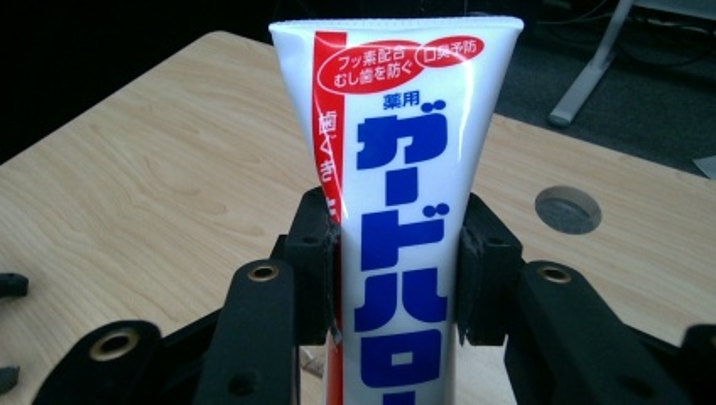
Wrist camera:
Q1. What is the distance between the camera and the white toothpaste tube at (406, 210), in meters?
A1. 0.081 m

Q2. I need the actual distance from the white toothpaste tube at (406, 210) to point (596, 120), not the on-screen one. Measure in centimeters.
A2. 141.0 cm

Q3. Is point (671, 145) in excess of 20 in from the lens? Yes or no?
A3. yes

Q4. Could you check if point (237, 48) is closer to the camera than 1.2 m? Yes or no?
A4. yes

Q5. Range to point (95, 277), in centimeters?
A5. 31.3 cm

